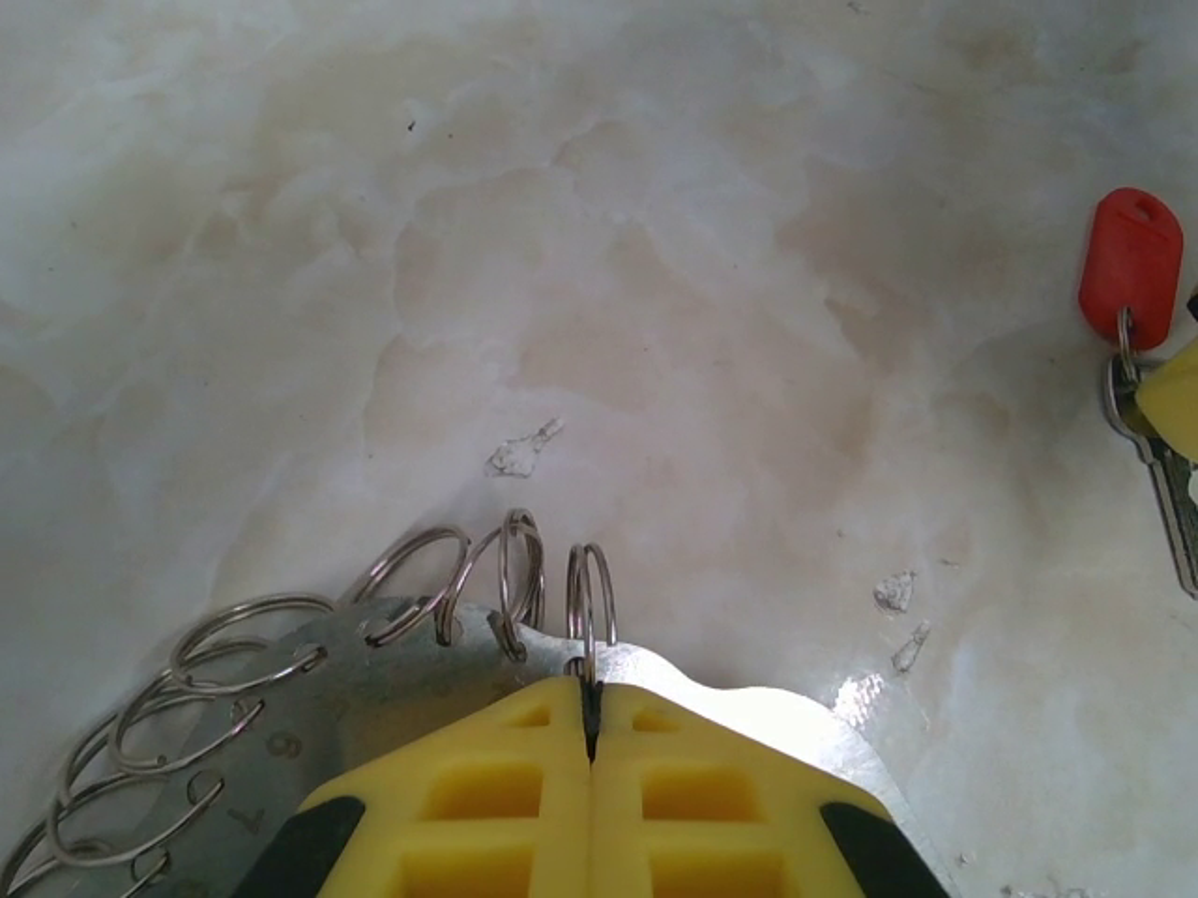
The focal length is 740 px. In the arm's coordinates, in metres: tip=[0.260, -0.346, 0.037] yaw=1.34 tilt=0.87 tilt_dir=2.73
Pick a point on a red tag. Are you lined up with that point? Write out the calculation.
Red tag: at (1127, 262)
Going straight down, the gripper lands at: (561, 730)
Error right in the picture ~ 0.129 m
Error up in the picture ~ 0.102 m
Picture right, in the arm's axes = (cos(yaw), sin(yaw)) = (cos(1.34), sin(1.34)) = (0.229, 0.973)
Picture up, in the arm's axes = (-sin(yaw), cos(yaw)) = (-0.973, 0.229)
Move = error right * picture right + error up * picture up = 0.129 * (0.229, 0.973) + 0.102 * (-0.973, 0.229) = (-0.070, 0.149) m
Target = tip + move = (0.260, -0.346) + (-0.070, 0.149) = (0.190, -0.197) m
Length of the move = sqrt((-0.070)**2 + 0.149**2) = 0.165 m
Lined up (within 0.02 m)? 0.165 >= 0.02, so no
